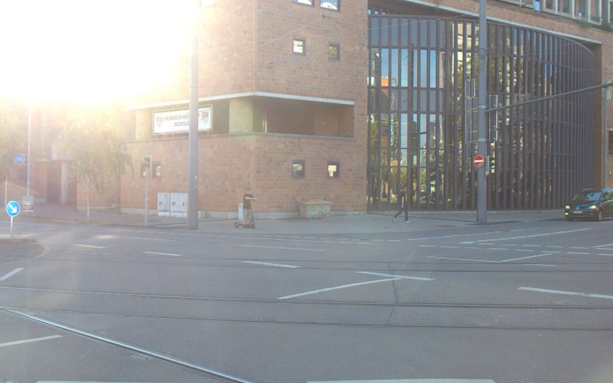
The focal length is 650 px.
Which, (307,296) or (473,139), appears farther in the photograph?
(473,139)

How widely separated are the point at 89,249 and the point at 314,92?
2201 centimetres

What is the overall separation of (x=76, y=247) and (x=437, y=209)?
26.9 m

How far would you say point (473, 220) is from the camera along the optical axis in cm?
3307

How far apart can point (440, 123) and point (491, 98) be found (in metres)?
11.1

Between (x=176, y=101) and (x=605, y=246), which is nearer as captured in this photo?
(x=605, y=246)

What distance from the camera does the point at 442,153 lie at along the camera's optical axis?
44.4m

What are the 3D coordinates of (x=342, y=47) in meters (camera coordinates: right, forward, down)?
(2.14, 38.10, -8.07)

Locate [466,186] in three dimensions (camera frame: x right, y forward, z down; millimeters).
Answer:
(10062, 40525, -318)

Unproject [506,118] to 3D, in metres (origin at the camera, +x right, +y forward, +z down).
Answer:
(13.02, 41.76, -4.56)

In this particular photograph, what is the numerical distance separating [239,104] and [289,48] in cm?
406

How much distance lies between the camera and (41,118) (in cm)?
5612

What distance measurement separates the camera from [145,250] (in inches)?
649

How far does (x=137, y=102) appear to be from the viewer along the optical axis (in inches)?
1637

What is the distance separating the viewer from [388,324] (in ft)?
24.4

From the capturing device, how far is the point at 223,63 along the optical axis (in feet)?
119

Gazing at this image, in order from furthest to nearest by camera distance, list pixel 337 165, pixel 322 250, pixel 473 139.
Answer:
pixel 337 165 > pixel 473 139 > pixel 322 250

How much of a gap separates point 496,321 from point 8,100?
5337 cm

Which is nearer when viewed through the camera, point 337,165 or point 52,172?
point 337,165

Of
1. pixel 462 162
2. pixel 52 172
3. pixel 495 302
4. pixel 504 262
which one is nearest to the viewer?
pixel 495 302

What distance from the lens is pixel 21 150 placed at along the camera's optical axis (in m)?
40.9

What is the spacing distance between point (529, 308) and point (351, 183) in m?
30.2

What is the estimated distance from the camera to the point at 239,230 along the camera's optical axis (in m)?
27.4
